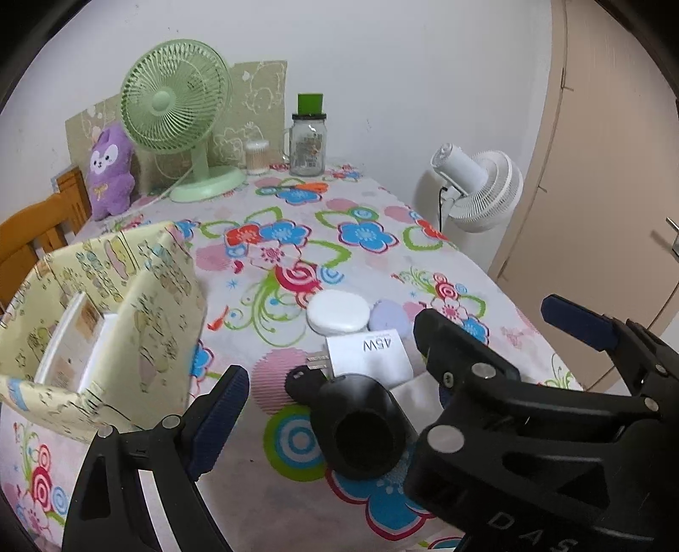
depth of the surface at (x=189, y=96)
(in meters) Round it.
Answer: 0.26m.
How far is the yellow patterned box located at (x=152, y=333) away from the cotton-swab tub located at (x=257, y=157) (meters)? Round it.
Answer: 0.51m.
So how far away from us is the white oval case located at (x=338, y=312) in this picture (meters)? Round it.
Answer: 0.22m.
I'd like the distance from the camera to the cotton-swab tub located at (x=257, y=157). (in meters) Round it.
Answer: 0.51m.
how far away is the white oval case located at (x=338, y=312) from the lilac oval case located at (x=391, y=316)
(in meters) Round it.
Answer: 0.05m.
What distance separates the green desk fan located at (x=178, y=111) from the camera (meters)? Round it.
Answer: 0.27m.
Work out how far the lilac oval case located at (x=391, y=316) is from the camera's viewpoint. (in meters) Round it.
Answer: 0.23m.
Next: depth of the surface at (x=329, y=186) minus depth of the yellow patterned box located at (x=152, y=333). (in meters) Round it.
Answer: 0.36m.
